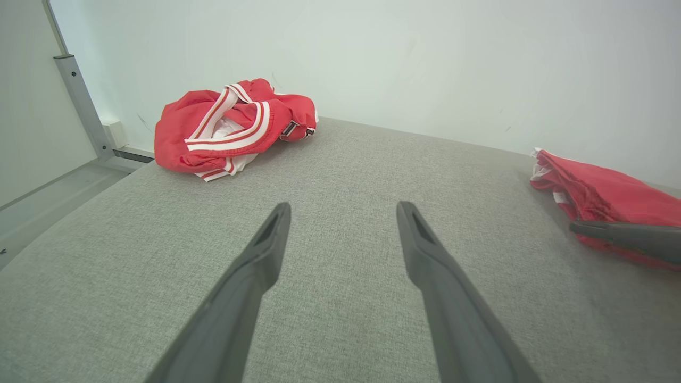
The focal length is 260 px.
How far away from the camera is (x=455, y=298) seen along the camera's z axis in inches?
2.66

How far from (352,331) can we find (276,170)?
0.210m

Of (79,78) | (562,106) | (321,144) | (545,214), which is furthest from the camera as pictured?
(79,78)

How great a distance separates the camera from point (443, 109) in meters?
0.609

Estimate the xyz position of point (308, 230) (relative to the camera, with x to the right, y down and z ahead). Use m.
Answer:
(-0.031, 0.026, 0.247)

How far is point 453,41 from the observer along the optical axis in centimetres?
53.5

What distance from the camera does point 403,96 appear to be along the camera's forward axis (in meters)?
0.614

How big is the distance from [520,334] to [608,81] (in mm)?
643

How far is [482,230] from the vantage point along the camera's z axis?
258 mm

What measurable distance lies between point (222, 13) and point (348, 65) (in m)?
0.332

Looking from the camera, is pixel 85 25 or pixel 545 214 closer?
pixel 545 214

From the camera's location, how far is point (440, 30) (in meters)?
0.530

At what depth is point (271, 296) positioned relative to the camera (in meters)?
0.200

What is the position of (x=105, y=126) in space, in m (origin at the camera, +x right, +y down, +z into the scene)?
(-0.775, -0.251, 0.808)

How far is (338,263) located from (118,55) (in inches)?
37.37

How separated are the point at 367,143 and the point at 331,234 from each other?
21.0 centimetres

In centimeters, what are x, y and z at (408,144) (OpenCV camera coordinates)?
(11.0, -9.3, 41.5)

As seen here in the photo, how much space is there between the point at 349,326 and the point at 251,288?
136mm

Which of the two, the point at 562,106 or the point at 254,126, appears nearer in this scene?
the point at 254,126

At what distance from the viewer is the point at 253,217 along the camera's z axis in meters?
0.255

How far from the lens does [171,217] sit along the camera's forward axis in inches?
9.99

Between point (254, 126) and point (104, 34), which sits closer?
point (254, 126)

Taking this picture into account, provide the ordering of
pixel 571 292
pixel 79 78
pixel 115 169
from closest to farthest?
pixel 571 292 < pixel 79 78 < pixel 115 169
